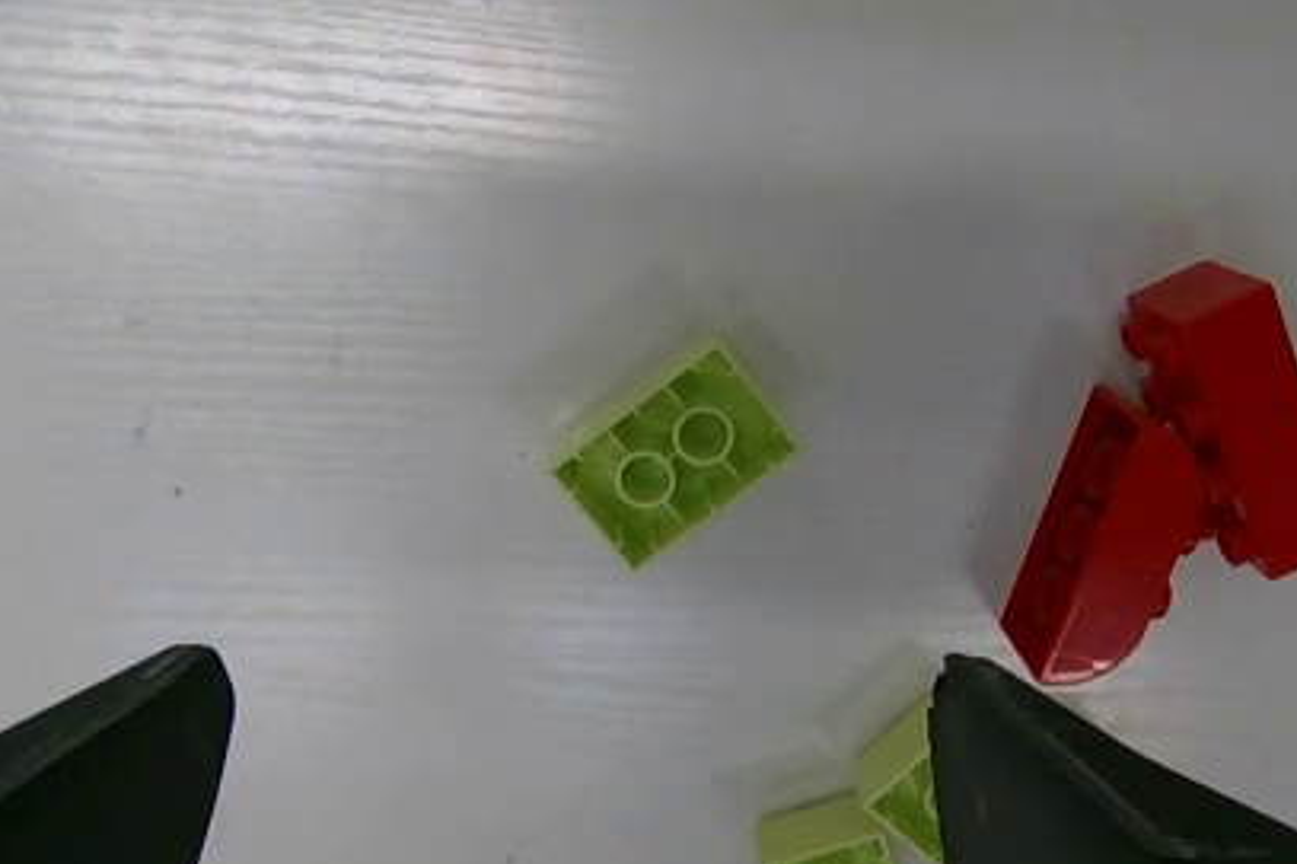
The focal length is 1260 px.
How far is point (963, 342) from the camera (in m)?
0.283
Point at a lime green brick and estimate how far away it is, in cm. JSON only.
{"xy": [667, 451], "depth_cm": 27.5}
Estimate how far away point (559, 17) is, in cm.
26.0
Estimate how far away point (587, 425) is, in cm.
27.9
